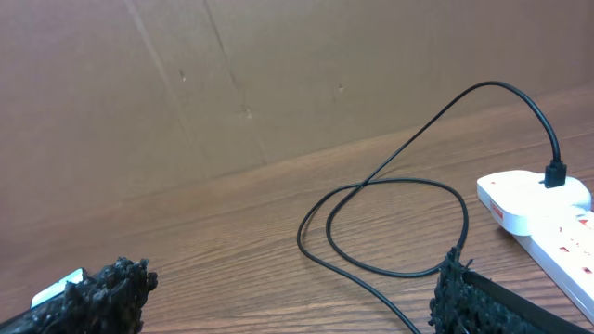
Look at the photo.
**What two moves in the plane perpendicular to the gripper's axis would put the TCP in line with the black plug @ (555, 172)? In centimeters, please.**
23 centimeters right; 4 centimeters down

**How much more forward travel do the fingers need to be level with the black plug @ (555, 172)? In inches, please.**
6 inches

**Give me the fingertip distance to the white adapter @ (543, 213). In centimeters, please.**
27 centimeters

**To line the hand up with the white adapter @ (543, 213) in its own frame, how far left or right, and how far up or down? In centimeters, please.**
22 centimeters right; 7 centimeters down

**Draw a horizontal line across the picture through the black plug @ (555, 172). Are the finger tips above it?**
no

